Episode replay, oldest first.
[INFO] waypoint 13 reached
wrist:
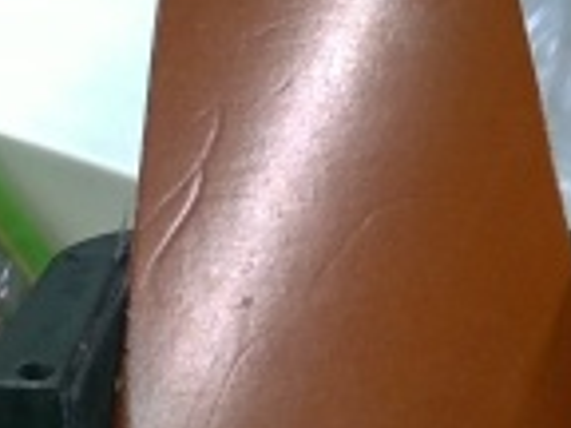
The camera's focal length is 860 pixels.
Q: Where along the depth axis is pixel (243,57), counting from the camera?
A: 11.0 centimeters
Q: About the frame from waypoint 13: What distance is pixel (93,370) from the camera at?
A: 7.6 centimeters
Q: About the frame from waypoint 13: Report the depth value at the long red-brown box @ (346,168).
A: 9.8 centimeters
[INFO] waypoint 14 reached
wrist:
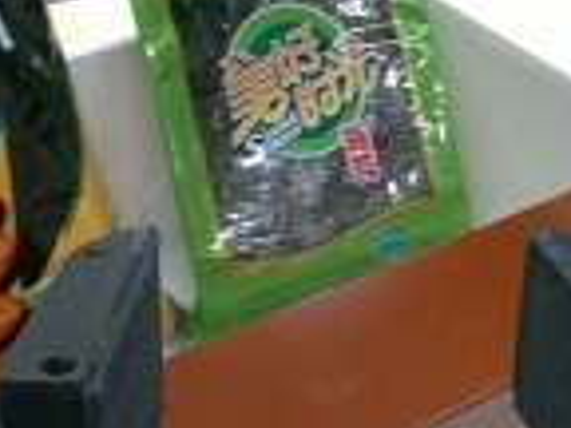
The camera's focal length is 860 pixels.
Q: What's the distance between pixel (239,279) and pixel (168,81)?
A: 6.5 centimeters
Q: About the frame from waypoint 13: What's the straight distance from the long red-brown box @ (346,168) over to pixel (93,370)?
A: 3.8 centimeters
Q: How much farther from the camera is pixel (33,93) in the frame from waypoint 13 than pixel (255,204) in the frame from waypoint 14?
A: 17.1 centimeters
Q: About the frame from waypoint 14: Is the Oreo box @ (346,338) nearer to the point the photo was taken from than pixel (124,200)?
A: Yes
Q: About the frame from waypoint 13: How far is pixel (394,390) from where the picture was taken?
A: 8.2 centimeters
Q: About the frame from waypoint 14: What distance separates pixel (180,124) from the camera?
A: 26.2 centimeters
